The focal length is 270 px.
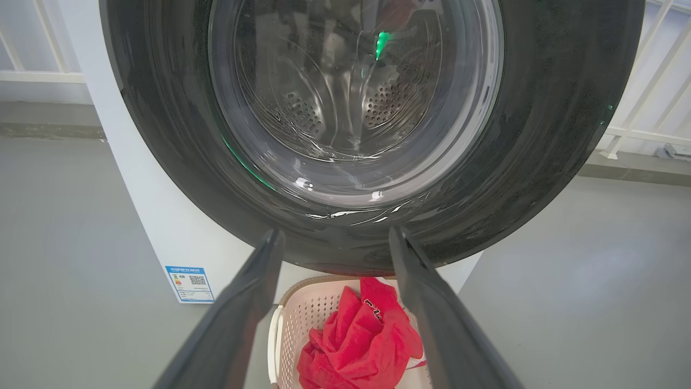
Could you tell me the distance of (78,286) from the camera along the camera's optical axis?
46.6 centimetres

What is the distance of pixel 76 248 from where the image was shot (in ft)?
1.72

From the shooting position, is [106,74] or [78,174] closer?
[106,74]

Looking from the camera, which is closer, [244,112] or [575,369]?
[244,112]

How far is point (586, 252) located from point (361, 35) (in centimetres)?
89.3

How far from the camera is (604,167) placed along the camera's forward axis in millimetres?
905

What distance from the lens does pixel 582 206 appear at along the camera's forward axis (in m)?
0.90

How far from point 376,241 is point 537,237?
67.2 cm

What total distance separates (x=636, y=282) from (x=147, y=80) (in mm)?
1106

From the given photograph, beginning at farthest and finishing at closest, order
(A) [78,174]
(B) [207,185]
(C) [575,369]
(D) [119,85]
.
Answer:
1. (A) [78,174]
2. (C) [575,369]
3. (B) [207,185]
4. (D) [119,85]

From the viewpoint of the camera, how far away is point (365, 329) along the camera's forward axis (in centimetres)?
35.6

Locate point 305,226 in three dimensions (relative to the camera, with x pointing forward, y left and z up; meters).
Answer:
(0.354, 0.051, -0.051)

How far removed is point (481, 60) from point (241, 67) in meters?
0.26

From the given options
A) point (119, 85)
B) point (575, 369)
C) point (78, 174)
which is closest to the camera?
point (119, 85)

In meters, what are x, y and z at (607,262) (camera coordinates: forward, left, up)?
(0.713, -0.745, -0.209)

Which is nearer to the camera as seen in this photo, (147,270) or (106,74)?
(106,74)

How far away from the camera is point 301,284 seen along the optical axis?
16.45 inches

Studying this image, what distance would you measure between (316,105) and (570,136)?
0.871 ft

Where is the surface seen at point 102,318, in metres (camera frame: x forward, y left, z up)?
(0.430, 0.412, -0.222)

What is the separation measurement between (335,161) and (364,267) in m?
0.15

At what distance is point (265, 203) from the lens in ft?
1.10

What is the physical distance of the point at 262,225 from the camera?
0.34 meters

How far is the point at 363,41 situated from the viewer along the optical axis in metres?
0.29
